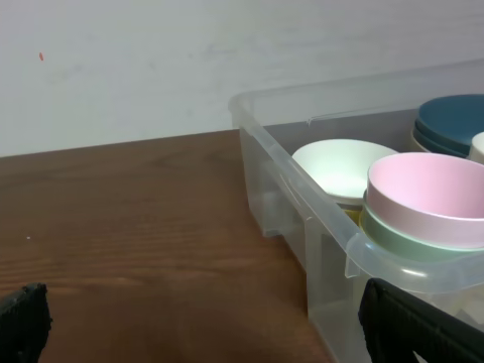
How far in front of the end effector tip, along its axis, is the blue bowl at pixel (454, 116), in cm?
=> About 28.4 cm.
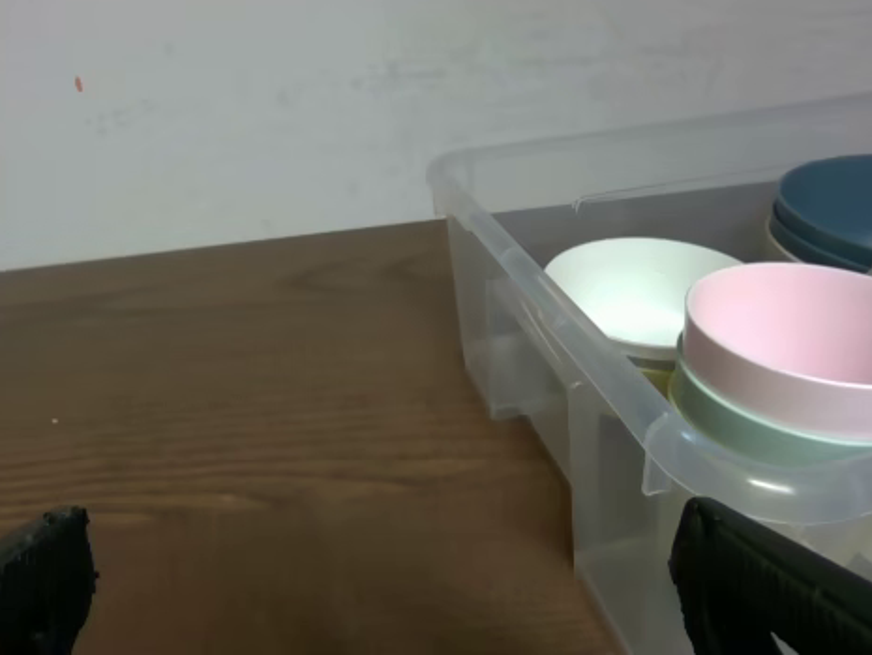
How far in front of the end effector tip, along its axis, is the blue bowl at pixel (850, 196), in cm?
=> About 28.2 cm.
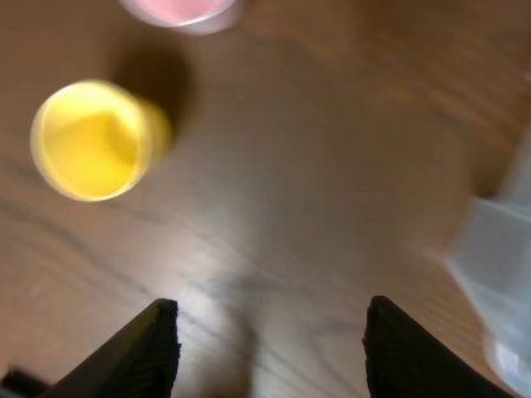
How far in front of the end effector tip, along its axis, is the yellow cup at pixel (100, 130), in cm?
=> About 24.4 cm.
